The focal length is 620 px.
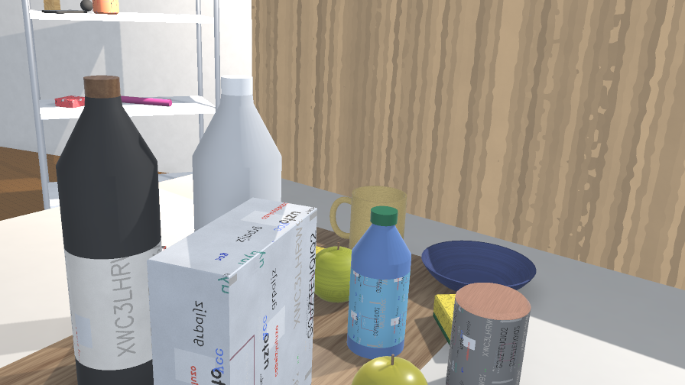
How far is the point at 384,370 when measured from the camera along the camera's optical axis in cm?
55.7

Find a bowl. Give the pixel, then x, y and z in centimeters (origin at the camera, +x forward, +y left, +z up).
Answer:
(477, 264), at (93.6, -20.5, -11.0)

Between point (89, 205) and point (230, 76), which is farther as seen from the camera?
point (230, 76)

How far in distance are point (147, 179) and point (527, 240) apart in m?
0.767

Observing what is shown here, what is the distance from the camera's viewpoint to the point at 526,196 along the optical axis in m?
1.103

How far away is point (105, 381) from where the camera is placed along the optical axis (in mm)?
590

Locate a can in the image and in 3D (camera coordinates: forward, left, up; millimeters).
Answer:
[488, 335], at (587, -139, -137)

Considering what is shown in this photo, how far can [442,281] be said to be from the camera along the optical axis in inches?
33.03

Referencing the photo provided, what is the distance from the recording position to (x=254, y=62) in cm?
144.1

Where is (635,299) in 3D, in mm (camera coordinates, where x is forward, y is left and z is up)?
(868, -413, -151)

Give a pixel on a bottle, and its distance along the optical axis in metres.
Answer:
(108, 238), 0.547 metres

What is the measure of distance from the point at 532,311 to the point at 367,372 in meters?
0.348

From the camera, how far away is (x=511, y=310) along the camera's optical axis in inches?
23.19

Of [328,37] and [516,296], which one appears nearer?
[516,296]

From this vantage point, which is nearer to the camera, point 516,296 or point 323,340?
point 516,296

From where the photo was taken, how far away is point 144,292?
580mm

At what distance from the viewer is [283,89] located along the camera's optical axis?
140.4 cm

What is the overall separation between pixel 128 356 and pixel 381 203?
437 millimetres

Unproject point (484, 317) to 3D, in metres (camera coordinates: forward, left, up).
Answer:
(0.583, -0.134, -0.119)

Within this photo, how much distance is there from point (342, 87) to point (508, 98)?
370 mm
